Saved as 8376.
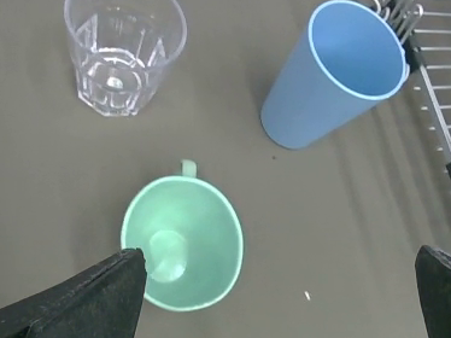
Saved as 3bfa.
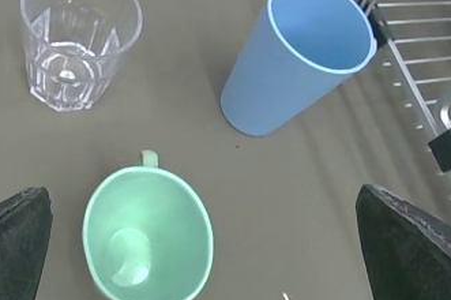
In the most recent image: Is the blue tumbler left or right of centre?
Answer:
right
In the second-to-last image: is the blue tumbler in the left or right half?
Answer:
right
